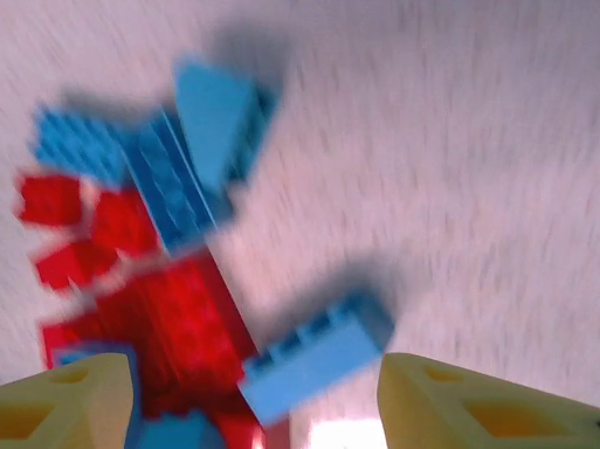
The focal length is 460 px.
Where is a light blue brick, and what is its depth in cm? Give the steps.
Pixel: (316, 359)
Endpoints: (247, 402), (387, 309)
Span in pixels = √((387 - 247)² + (402 - 309)²) = 168 px
Real span ≈ 7.2 cm
Distance = focal length × real span / span in pixels = 460 × 7.2 / 168 = 19.7 cm
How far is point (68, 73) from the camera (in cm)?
27.0
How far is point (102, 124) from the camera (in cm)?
23.5
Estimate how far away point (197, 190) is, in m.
0.21
